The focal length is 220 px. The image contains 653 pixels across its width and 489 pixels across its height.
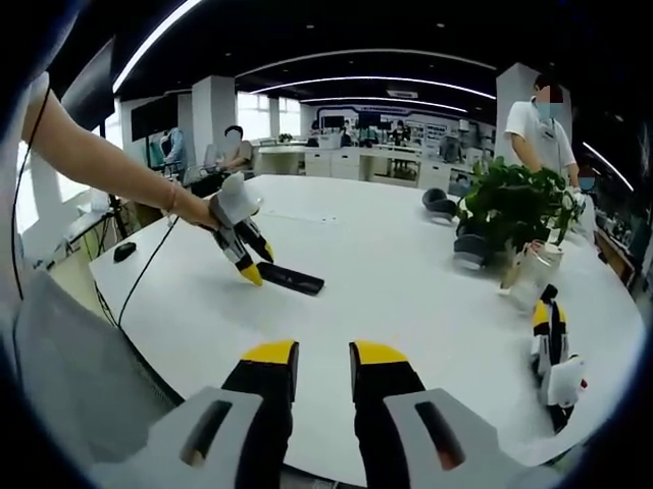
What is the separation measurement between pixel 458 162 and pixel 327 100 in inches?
159.92

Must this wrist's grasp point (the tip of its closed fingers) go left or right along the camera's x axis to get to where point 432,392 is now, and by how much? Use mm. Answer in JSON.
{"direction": "right", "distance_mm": 30}

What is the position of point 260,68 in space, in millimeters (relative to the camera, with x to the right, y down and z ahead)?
(-1255, -3472, 3028)

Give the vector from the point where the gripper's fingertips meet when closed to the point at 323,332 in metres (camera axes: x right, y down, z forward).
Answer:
(-0.012, 0.077, 0.177)

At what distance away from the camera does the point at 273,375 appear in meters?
0.079

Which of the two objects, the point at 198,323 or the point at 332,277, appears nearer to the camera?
the point at 198,323

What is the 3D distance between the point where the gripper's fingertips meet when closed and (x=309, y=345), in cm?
18.3

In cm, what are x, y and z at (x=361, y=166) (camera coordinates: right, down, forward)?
(51.1, -107.6, 278.6)

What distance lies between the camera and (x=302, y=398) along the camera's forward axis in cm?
21.1

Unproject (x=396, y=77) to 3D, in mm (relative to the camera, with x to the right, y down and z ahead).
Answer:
(1464, -3405, 3212)

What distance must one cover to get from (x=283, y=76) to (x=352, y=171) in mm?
3257

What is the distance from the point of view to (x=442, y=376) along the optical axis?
0.722 feet

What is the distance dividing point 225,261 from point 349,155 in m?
2.534

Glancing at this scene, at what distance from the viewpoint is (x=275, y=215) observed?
708mm

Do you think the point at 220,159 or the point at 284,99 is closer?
the point at 220,159

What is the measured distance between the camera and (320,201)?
0.833 metres

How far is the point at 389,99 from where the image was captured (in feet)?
14.431

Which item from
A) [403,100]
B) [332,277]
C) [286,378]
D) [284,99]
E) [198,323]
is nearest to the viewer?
[286,378]

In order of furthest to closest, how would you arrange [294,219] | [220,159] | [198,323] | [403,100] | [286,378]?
1. [403,100]
2. [220,159]
3. [294,219]
4. [198,323]
5. [286,378]

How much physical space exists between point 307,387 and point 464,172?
290.7cm

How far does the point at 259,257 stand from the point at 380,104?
5716 mm

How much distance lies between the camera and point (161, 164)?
1.517 meters

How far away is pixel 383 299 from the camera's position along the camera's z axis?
36.5 cm

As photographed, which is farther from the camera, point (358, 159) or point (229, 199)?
point (358, 159)

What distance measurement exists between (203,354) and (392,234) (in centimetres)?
53.0

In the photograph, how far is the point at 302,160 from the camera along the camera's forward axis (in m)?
3.741

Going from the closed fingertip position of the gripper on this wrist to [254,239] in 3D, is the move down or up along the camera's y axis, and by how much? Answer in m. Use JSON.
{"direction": "up", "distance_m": 0.065}
